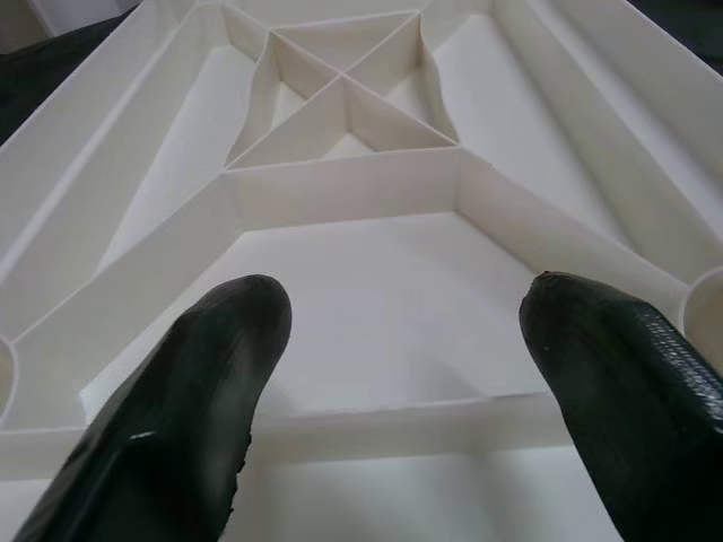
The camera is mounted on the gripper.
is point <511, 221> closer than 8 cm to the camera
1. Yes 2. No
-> 2.
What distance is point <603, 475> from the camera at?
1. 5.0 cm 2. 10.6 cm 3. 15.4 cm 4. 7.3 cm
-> 4.
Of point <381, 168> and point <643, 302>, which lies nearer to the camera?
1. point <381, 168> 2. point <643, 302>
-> 2.
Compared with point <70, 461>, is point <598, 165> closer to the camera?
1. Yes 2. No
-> 2.
